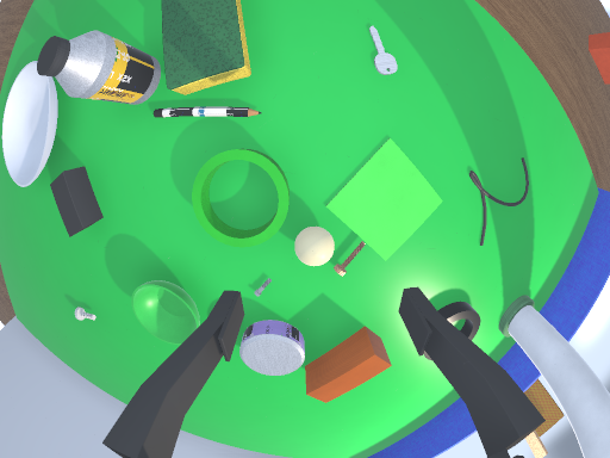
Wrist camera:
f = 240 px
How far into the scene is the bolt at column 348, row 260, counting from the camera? 10.2 inches.
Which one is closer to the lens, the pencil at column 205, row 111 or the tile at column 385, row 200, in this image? The pencil.
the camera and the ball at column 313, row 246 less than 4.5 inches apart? No.
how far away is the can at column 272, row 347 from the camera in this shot 10.6 inches.
